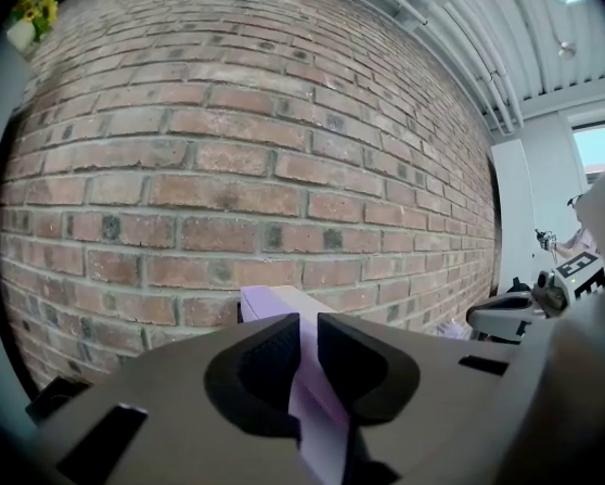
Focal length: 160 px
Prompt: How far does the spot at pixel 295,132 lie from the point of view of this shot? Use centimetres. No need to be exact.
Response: about 25 cm

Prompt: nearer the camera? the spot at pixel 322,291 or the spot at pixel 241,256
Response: the spot at pixel 241,256

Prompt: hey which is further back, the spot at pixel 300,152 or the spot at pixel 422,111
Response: the spot at pixel 422,111

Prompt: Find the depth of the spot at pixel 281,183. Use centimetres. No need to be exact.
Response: about 25 cm

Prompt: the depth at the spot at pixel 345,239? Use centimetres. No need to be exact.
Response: about 30 cm

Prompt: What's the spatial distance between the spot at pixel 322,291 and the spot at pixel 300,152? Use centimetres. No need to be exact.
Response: about 25 cm

